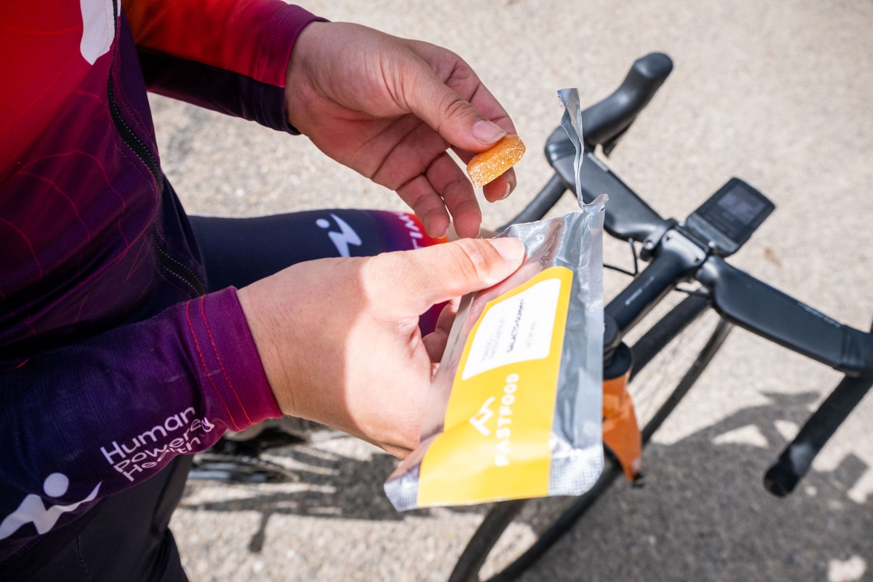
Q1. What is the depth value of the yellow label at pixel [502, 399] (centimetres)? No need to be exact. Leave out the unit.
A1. 34

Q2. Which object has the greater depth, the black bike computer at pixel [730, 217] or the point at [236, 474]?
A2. point at [236, 474]

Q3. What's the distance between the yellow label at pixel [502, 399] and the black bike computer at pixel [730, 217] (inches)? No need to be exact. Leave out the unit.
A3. 13

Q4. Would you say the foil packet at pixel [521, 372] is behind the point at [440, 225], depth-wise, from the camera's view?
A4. No

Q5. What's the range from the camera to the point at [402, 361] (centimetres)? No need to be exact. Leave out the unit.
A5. 40

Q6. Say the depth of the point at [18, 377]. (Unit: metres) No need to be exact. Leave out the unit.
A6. 0.38

